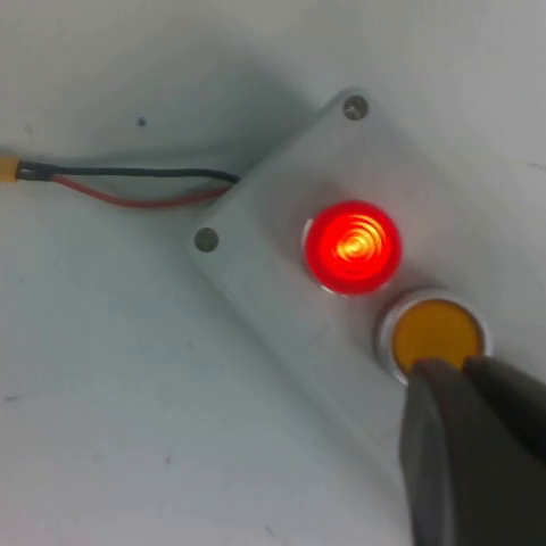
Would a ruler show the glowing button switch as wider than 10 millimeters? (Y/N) Y.
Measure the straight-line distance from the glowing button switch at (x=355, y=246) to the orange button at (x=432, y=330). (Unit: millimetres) 33
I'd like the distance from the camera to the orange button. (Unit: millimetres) 197
